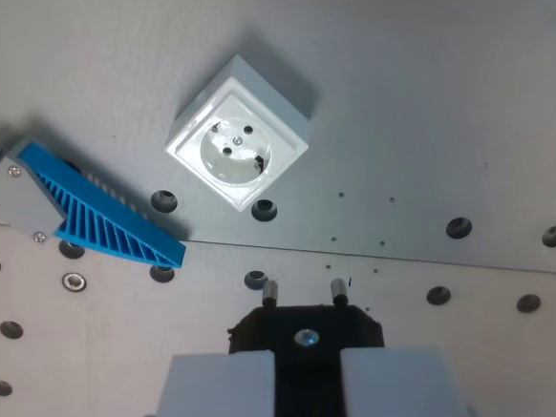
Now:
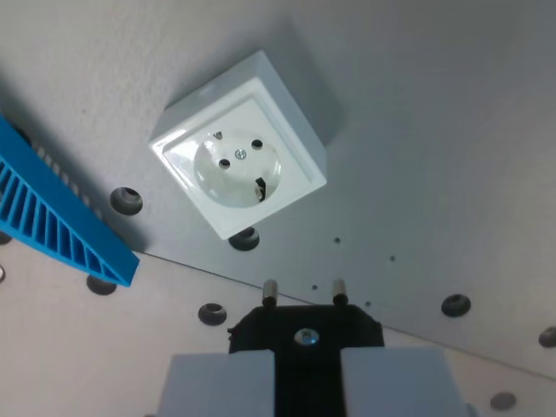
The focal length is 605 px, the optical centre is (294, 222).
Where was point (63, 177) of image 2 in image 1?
[111, 192]
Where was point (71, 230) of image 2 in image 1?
[125, 231]
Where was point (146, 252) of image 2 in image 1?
[190, 239]
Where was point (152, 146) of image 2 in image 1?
[167, 150]
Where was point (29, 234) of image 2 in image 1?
[94, 241]
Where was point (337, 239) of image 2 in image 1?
[341, 194]
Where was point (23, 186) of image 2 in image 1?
[81, 205]
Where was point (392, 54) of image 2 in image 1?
[341, 31]
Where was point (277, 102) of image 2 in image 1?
[253, 92]
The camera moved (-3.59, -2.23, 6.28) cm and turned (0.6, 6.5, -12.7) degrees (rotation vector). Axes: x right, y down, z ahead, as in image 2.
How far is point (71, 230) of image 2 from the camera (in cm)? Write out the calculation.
In image 1: (125, 231)
Lens distortion: small
Without the rotation = (125, 231) rotated by (-0.6, -6.5, 12.7) degrees = (50, 191)
Shift in y = 191 − 230 = -39 px
Pixels from centre = 191 − 222 = -31 px
Depth = (focal length × move down − pixels from centre × move ahead) / shift = (605 × (-2.23) − (-31) × 6.28) / (-39) = (-1349.15 − (-194.68)) / (-39) = -1154.47 / (-39) = 29.6 cm
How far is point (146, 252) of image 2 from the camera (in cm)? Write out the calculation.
In image 1: (190, 239)
Lens distortion: small
Without the rotation = (190, 239) rotated by (-0.6, -6.5, 12.7) degrees = (116, 214)
Shift in y = 214 − 252 = -38 px
Pixels from centre = 214 − 222 = -8 px
Depth = (focal length × move down − pixels from centre × move ahead) / shift = (605 × (-2.23) − (-8) × 6.28) / (-38) = (-1349.15 − (-50.24)) / (-38) = -1298.91 / (-38) = 34.2 cm
